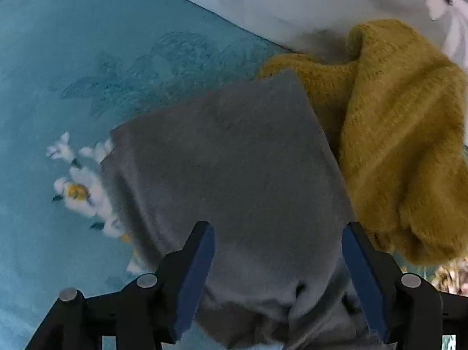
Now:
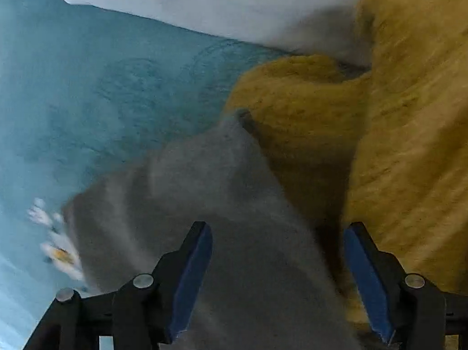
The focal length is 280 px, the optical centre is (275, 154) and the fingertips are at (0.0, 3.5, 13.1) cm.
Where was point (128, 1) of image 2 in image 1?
out of view
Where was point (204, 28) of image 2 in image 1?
[244, 25]
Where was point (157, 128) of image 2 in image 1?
[201, 83]
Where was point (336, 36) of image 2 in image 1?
[323, 46]
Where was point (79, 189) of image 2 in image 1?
[117, 125]
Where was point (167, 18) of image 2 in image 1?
[221, 12]
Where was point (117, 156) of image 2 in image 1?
[164, 99]
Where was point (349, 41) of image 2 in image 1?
[328, 51]
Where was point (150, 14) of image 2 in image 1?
[208, 6]
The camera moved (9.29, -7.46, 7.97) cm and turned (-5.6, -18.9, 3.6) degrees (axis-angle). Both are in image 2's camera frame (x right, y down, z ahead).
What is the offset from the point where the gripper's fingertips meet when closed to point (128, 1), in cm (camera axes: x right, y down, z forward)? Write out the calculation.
In image 1: out of view, so can't triangulate
Depth by eye ≈ 15.4 cm
Right of the camera ≈ -10.3 cm
Down from the camera ≈ -10.8 cm
From the fingertips = (right, down, depth) - fingertips = (-10.3, -10.8, 15.4) - (0.0, 3.5, 13.1) = (-10.3, -14.3, 2.3) cm
Between the fingers? no
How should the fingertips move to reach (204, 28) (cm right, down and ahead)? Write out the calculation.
In image 1: (244, 25)
Lens distortion: large, but it has little effect on this depth
Corrected for the turn = (244, 25) rotated by (5.6, 18.9, -3.6) degrees = (329, -13)
Parallax in x = 329 - 204 = 125 px
Pixels from centre = 329 - 275 = 54 px
Depth = (focal length × move right - pixels from centre × move ahead) / parallax = (280 × 9.29 - 54 × 7.97) / 125 = (2601.2 - 430.38) / 125 = 2170.82 / 125 = 17.4 cm
Right of the camera ≈ -4.9 cm
Down from the camera ≈ -8.7 cm
From the fingertips = (right, down, depth) - fingertips = (-4.9, -8.7, 17.4) - (0.0, 3.5, 13.1) = (-4.9, -12.2, 4.3) cm
Between the fingers? no
